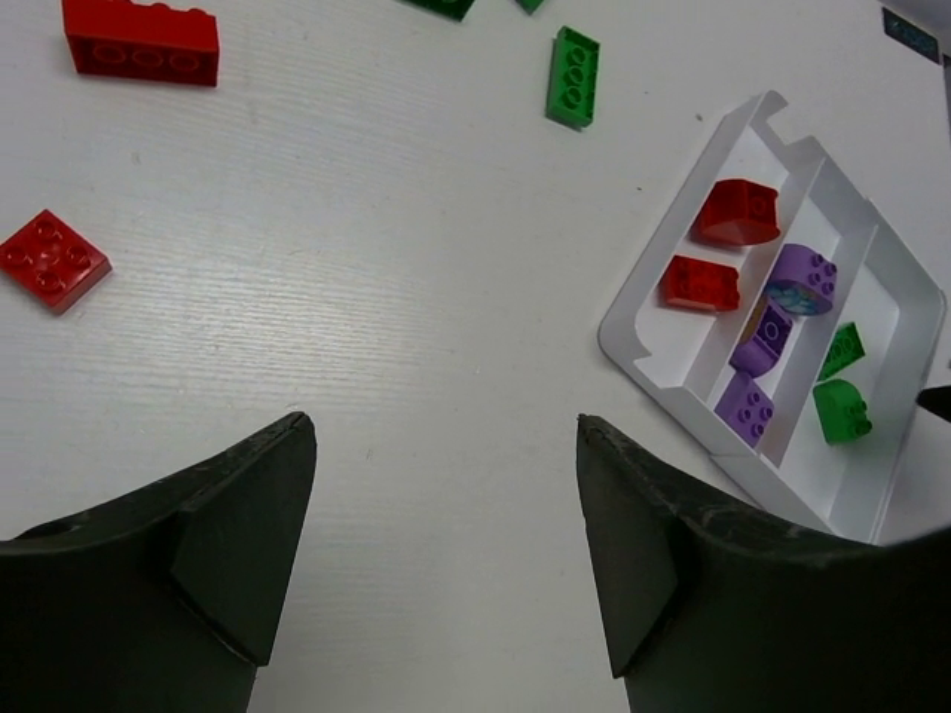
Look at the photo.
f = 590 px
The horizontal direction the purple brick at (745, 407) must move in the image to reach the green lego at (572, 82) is left.
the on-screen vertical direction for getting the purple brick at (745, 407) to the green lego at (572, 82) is up
